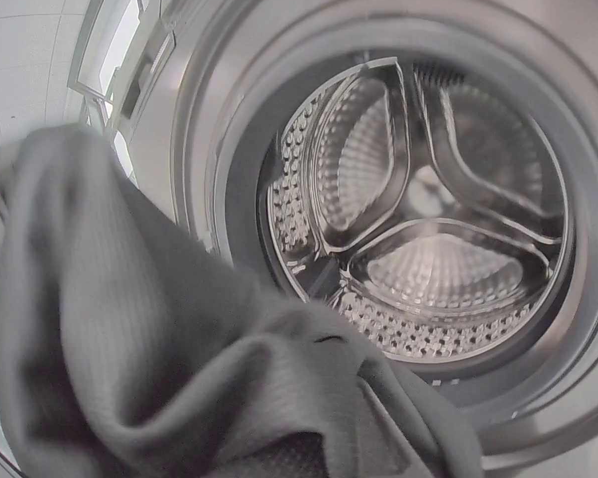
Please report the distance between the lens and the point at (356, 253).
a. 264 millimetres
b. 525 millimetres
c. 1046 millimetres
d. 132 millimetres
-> b
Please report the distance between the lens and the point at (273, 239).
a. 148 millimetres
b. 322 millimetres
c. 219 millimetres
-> b
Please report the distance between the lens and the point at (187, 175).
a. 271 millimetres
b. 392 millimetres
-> a
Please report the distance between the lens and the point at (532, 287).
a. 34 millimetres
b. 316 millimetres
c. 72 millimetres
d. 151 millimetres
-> b
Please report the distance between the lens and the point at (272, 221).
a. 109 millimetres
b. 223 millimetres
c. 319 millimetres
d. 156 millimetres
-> c
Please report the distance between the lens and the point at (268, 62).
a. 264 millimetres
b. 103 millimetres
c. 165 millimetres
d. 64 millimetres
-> c
